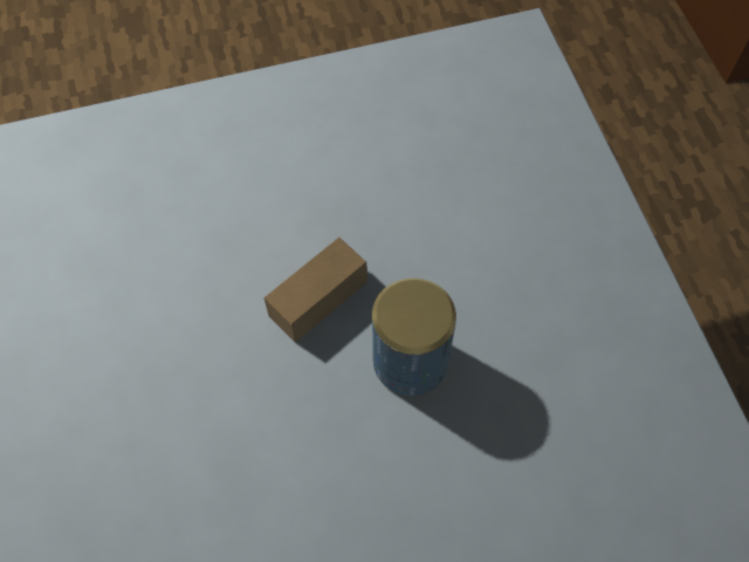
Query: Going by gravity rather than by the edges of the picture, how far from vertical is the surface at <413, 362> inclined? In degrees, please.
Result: 0
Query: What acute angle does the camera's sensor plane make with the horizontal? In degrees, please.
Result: 28
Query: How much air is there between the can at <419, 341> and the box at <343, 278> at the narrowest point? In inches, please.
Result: 2.2
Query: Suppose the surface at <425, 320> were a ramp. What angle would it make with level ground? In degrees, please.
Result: 0
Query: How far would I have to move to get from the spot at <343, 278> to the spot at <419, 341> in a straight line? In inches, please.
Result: 5.4
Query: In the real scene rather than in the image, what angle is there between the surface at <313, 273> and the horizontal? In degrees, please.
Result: 0
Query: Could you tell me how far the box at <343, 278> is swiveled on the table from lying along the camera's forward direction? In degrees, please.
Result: 47
